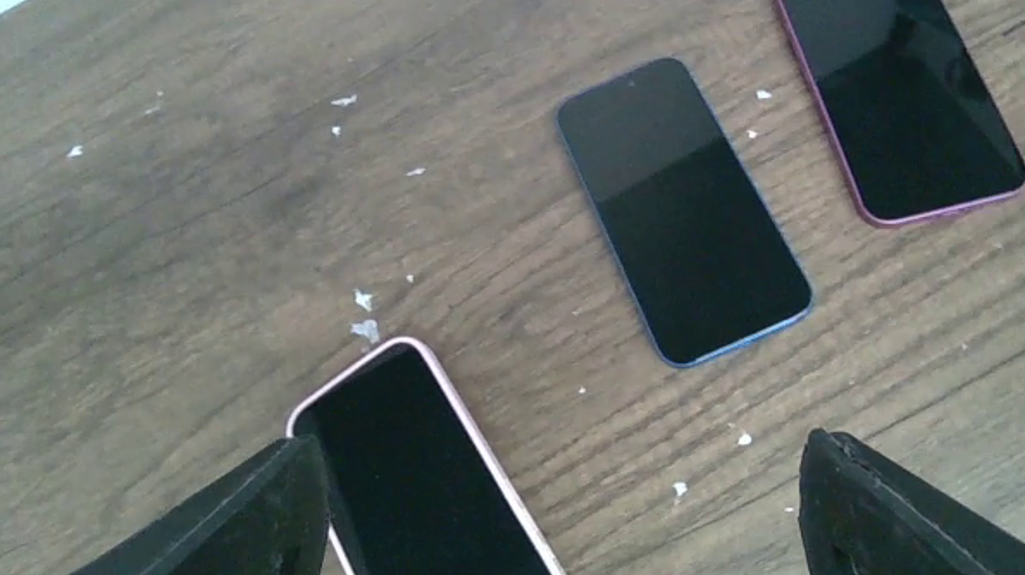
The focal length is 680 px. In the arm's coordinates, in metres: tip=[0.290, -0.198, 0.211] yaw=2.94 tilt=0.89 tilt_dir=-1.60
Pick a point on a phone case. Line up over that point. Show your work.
Phone case: at (476, 438)
Going straight down, the gripper lands at: (665, 519)
Gap right in the picture ≈ -0.077 m
Gap up in the picture ≈ 0.033 m
Picture right, in the arm's axes = (cos(yaw), sin(yaw)) = (cos(2.94), sin(2.94)) = (-0.980, 0.200)
Picture up, in the arm's axes = (-sin(yaw), cos(yaw)) = (-0.200, -0.980)
Move = gap right · picture right + gap up · picture up = -0.077 · (-0.980, 0.200) + 0.033 · (-0.200, -0.980) = (0.069, -0.048) m
Goal = tip + move = (0.290, -0.198) + (0.069, -0.048) = (0.359, -0.246) m
Distance to move = √(0.069² + (-0.048)²) = 0.084 m
Lined up already (within 0.02 m)? 0.084 ≥ 0.02, so no
